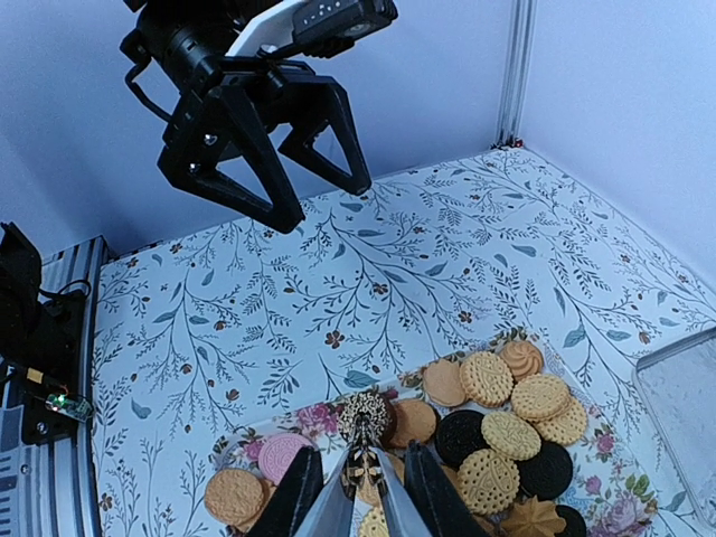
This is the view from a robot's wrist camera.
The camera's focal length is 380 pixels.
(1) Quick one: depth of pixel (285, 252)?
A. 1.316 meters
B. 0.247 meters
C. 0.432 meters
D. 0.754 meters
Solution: C
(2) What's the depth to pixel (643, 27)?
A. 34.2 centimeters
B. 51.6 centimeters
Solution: A
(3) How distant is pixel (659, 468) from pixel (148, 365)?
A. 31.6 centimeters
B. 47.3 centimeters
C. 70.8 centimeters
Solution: B
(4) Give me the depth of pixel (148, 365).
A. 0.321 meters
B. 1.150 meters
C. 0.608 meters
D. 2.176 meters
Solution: A
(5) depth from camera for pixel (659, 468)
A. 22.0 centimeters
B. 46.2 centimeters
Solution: A
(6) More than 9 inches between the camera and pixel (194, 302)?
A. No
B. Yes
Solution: B
